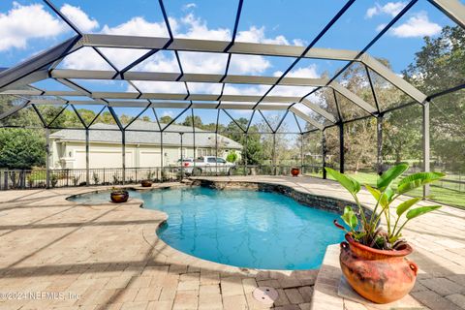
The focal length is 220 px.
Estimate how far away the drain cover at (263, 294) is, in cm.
239.3
